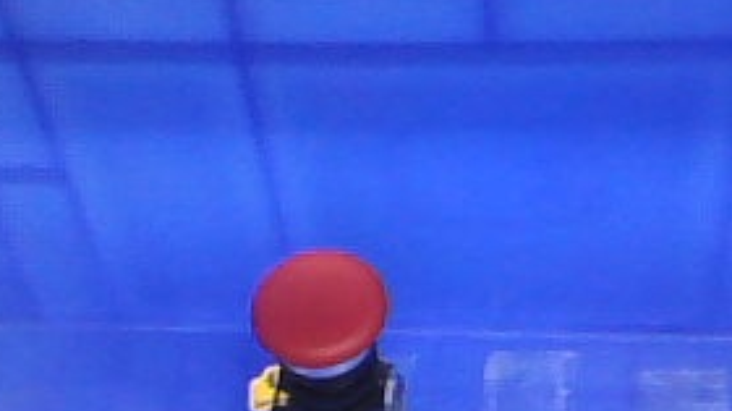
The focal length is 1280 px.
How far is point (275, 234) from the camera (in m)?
0.386
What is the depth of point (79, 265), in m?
0.404
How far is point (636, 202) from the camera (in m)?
0.362
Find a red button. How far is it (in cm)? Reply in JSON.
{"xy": [322, 302], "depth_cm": 33.8}
